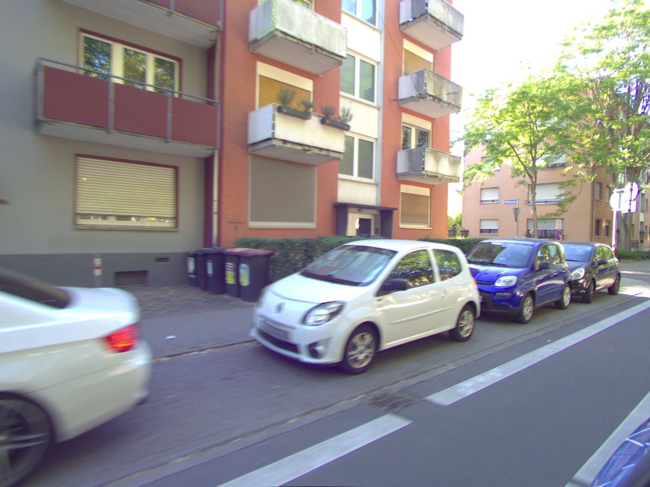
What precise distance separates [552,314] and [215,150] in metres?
8.56

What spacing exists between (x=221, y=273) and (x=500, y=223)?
33.7 meters

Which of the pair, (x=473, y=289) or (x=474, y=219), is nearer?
(x=473, y=289)

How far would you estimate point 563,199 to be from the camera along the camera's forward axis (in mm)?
30008

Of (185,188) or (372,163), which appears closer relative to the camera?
(185,188)

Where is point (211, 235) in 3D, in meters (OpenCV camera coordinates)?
(-2.98, -0.20, 10.47)

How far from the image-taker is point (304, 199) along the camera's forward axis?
41.6ft

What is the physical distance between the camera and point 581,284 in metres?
9.87

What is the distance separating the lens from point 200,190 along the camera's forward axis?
10.7m

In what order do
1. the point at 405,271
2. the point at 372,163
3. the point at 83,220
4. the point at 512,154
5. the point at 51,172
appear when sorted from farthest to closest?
1. the point at 512,154
2. the point at 372,163
3. the point at 83,220
4. the point at 51,172
5. the point at 405,271

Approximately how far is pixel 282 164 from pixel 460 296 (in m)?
7.42

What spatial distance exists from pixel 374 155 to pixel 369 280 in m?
10.9

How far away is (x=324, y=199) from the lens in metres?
13.1

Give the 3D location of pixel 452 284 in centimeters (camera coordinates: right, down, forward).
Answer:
(184, 58, 590)

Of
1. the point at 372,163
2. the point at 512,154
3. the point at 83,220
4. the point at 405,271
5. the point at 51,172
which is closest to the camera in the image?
the point at 405,271

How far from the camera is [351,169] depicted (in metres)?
14.2

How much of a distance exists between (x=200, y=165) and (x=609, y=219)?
36601mm

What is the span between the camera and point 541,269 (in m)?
8.07

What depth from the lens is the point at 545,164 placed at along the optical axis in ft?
104

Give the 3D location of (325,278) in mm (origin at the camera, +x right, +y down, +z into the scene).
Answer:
(0, 430, 5153)

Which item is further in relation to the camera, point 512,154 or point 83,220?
point 512,154

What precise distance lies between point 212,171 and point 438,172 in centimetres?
868

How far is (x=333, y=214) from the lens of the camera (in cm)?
1336
